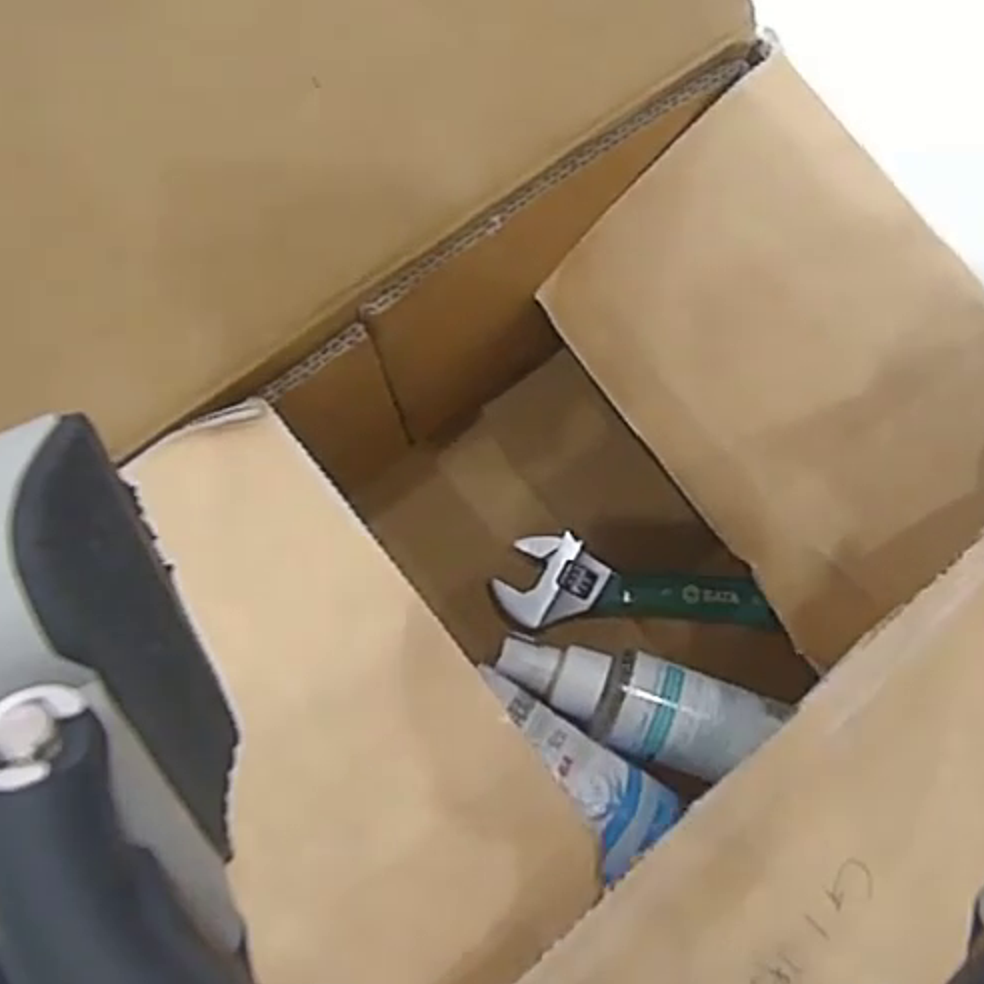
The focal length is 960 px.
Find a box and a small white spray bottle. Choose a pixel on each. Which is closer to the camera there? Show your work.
Box: pixel (349, 129), depth ≈ 23.9 cm
Small white spray bottle: pixel (669, 715), depth ≈ 35.2 cm
Depths: 23.9 < 35.2
Closer to the camera: box
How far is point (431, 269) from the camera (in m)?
0.274
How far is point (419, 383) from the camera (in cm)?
34.8
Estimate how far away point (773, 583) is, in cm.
34.3
